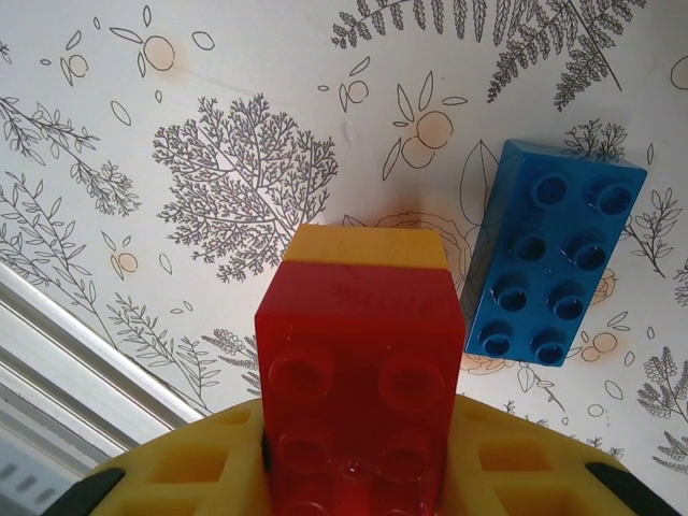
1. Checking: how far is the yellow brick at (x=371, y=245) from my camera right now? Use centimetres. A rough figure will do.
about 9 cm
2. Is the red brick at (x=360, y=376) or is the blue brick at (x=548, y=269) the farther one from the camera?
the blue brick
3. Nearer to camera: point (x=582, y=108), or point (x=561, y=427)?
point (x=582, y=108)
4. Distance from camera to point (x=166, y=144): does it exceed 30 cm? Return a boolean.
false
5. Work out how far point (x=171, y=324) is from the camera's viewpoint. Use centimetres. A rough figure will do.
about 16 cm
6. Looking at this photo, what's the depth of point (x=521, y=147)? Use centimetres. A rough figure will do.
about 11 cm
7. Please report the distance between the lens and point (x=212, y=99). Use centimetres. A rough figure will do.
about 12 cm
